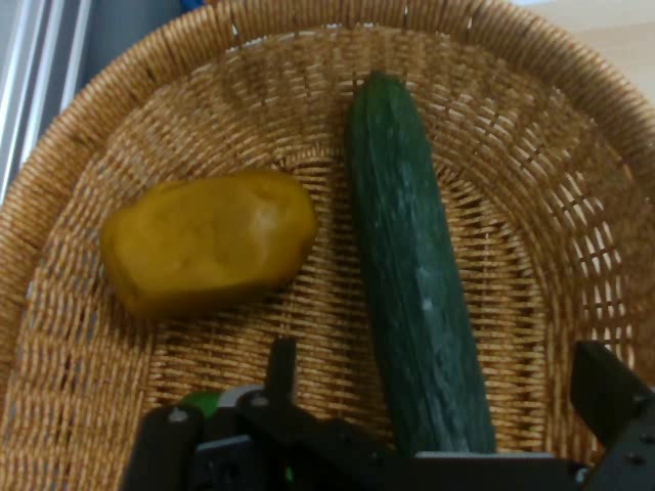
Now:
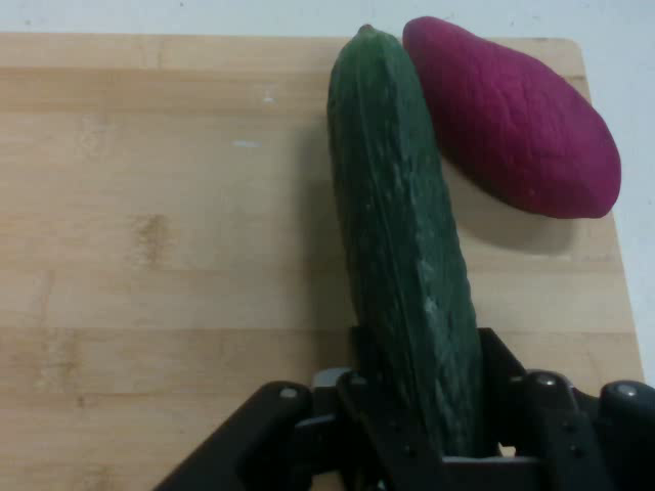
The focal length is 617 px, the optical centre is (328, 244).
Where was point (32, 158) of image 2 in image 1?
out of view
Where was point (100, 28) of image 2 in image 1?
out of view
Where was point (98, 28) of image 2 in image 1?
out of view
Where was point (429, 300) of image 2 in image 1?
moved
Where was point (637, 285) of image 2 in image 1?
out of view
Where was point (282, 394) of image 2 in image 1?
on the gripper
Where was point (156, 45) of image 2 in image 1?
out of view
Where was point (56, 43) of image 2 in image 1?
out of view
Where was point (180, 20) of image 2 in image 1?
out of view
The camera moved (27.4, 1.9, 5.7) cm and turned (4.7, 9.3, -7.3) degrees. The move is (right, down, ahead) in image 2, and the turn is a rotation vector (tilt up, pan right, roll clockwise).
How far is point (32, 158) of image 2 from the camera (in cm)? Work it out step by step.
Same point in image 1: out of view, so can't triangulate
Depth: about 25.7 cm
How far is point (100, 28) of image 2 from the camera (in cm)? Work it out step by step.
Same point in image 1: out of view, so can't triangulate
Depth: about 28.5 cm
